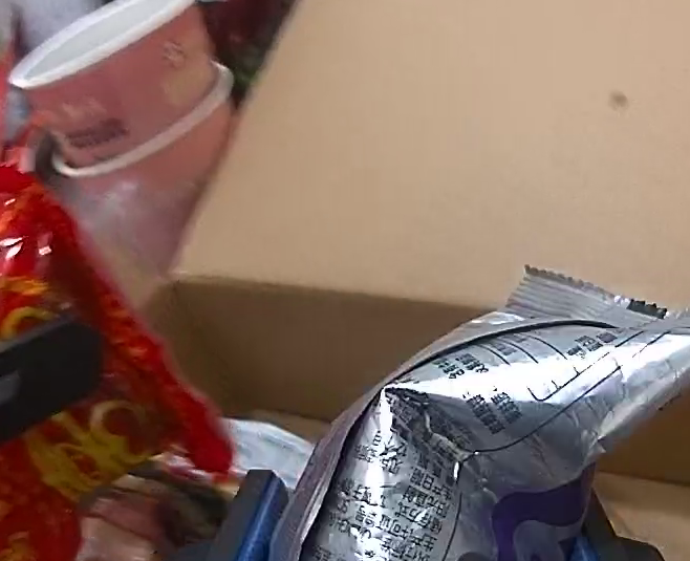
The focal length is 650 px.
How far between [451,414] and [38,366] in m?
0.09

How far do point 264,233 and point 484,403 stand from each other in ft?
0.54

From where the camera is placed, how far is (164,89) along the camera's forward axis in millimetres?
238

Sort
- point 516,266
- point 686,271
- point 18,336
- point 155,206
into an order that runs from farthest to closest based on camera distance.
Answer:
point 155,206, point 516,266, point 686,271, point 18,336

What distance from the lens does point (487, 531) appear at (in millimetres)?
82

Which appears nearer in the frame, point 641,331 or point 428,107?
point 641,331

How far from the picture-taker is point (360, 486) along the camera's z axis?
8.4 cm

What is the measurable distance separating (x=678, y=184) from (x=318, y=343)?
0.14 meters

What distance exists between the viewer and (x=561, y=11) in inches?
8.78

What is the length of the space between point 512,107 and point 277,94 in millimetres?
105

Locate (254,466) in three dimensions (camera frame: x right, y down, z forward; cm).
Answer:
(-3.4, 6.8, 23.0)

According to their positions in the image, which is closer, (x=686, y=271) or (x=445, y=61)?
(x=686, y=271)

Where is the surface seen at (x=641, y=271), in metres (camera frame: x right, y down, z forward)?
(0.084, -0.003, 0.171)

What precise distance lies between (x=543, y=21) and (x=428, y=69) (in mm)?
49

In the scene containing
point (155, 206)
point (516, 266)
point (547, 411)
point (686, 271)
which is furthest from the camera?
point (155, 206)

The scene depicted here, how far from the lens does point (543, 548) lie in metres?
0.09

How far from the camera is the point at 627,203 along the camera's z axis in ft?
0.59

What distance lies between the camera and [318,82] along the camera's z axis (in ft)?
0.86

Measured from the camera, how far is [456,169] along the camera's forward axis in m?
0.21

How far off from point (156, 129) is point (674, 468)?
232 millimetres

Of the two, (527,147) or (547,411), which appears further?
(527,147)

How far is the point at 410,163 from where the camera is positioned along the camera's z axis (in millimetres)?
223

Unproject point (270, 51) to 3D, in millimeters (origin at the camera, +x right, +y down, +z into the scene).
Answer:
(-38, -109, 296)
